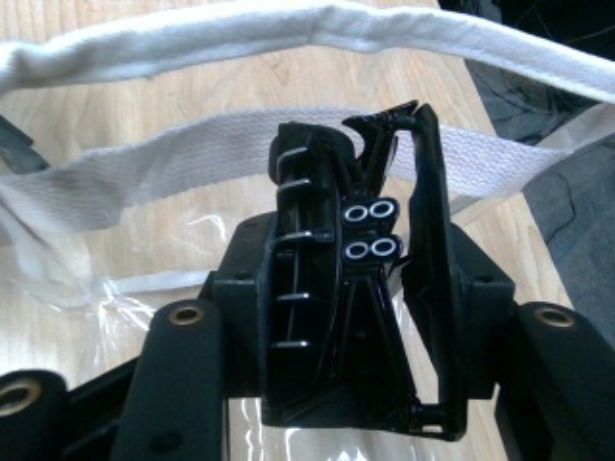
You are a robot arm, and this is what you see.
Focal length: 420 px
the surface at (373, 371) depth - 0.085 metres.
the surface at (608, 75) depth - 0.116 metres.
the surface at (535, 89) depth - 1.394 metres.
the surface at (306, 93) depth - 0.349 metres.
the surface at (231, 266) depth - 0.079 metres.
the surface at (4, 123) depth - 0.187 metres.
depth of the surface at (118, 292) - 0.251 metres.
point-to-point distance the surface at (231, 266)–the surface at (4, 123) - 0.174 metres.
